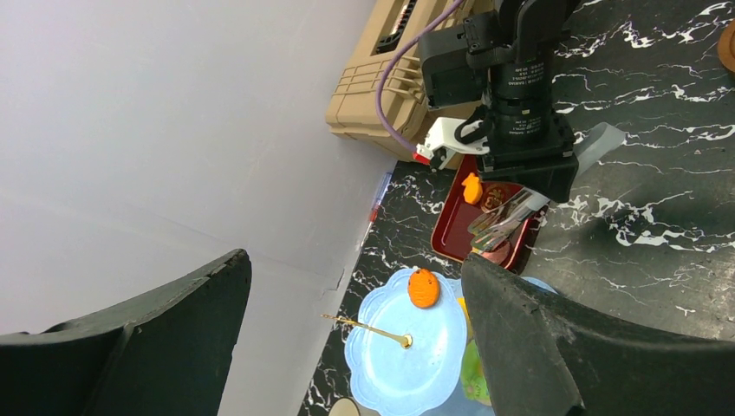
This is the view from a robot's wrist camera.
**Depth estimate for point (x=33, y=140), please. In m, please.**
0.559

**what depth is point (x=417, y=51) at
In m, please.**
0.587

**I'm wondering how far point (x=725, y=171) is from point (x=33, y=140). In m, please.**
0.909

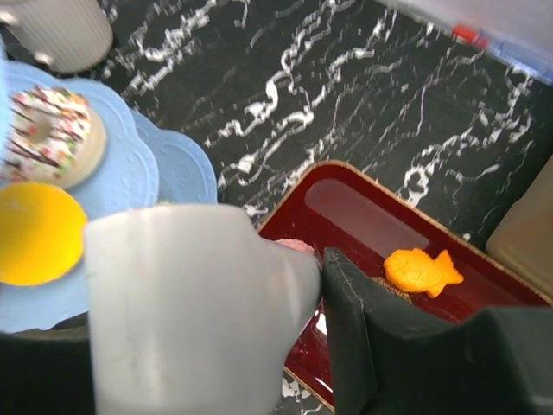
**Depth estimate for point (x=81, y=264), please. In m, please.**
0.221

**what depth is point (x=375, y=232) at
In m, please.**
0.326

**I'm wondering how far point (x=81, y=264) is from point (x=72, y=280). In m, please.**
0.010

